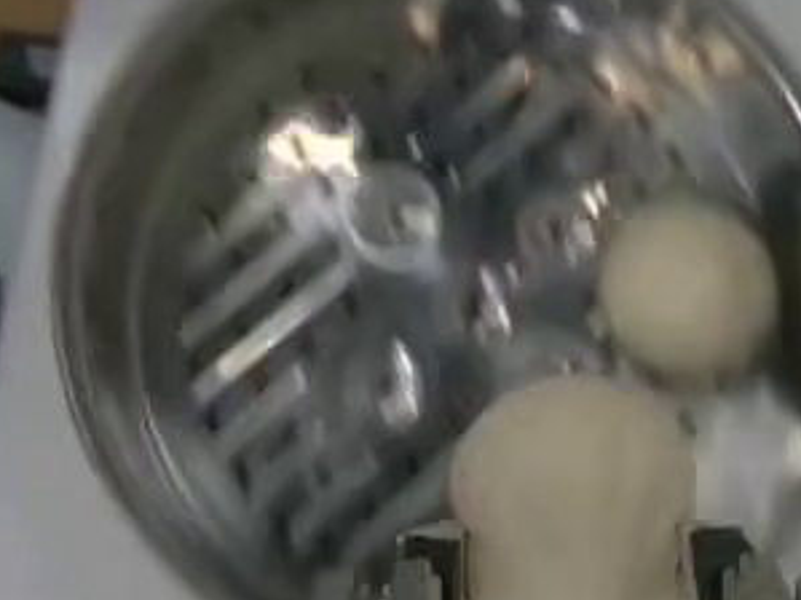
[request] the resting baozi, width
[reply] 0.076 m.
